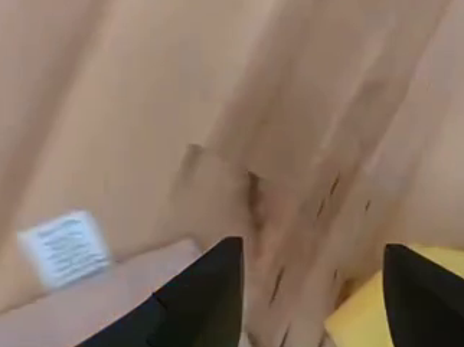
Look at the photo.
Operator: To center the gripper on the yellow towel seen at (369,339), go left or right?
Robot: Right.
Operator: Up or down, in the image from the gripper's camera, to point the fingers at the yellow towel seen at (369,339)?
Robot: Down.
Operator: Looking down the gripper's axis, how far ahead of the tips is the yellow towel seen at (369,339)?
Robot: 36 mm.
